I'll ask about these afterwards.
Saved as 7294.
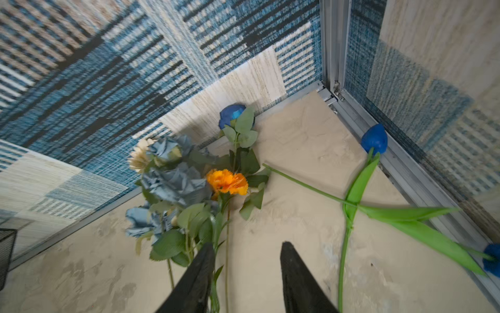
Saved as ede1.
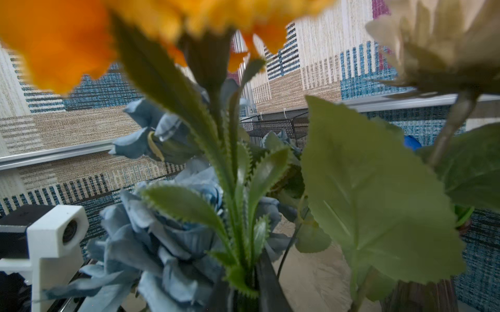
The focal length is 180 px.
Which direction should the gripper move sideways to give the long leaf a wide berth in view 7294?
left

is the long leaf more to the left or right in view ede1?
right

